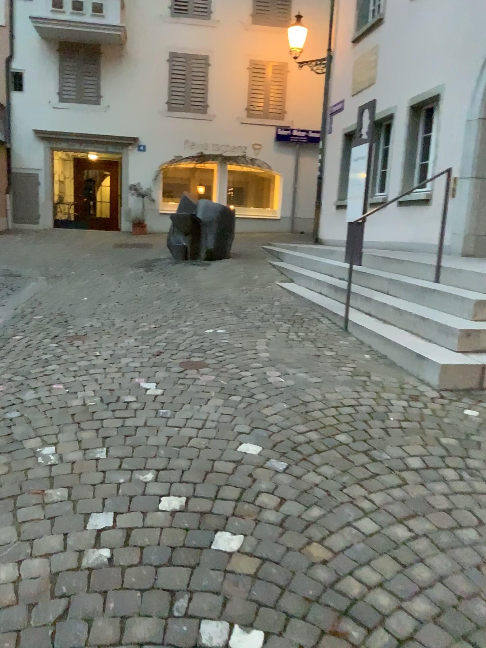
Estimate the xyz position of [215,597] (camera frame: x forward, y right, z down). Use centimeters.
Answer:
(170, -8, 89)

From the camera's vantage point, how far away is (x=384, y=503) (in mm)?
2234

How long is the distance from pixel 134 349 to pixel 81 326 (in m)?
0.87

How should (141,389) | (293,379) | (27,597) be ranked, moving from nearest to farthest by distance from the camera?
(27,597), (141,389), (293,379)

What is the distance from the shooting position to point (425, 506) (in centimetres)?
222

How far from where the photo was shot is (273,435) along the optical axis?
2824 mm

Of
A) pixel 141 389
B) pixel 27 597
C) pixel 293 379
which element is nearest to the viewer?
pixel 27 597

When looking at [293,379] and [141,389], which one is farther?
[293,379]

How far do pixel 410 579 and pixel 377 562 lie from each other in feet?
0.40

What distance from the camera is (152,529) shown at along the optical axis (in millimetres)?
2020

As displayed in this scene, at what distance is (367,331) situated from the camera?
15.3ft

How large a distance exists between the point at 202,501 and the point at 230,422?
2.52ft

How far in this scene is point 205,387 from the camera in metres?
3.46

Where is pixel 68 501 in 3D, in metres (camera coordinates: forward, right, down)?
(2.15, -0.70, 0.74)

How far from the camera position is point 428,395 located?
343 centimetres

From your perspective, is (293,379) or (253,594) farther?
(293,379)

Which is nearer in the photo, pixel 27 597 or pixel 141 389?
pixel 27 597

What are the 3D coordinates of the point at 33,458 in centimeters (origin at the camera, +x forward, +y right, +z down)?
(247, -96, 65)

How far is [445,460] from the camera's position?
259cm

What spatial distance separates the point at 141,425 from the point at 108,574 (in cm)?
114

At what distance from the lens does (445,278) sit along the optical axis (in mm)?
4707

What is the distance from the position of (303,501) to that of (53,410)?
1.55 metres

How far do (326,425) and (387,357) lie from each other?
4.60 ft
